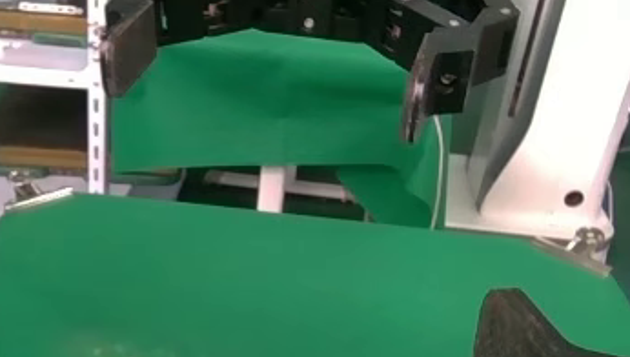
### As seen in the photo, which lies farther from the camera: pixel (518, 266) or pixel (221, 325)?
Pixel (518, 266).

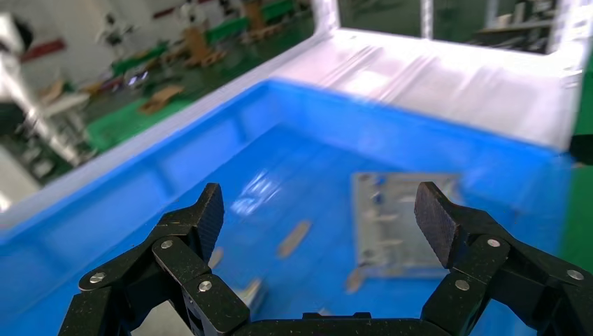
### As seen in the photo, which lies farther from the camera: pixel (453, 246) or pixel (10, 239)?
Pixel (10, 239).

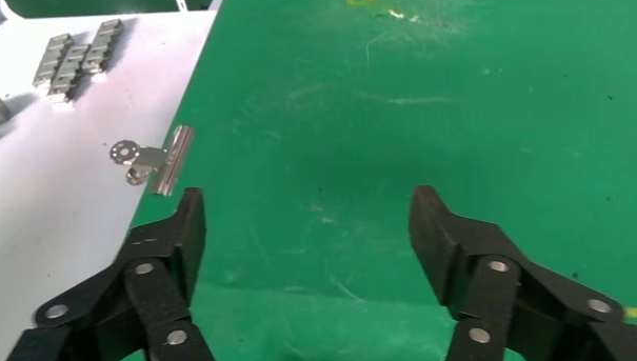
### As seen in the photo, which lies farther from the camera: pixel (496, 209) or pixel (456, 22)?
Pixel (456, 22).

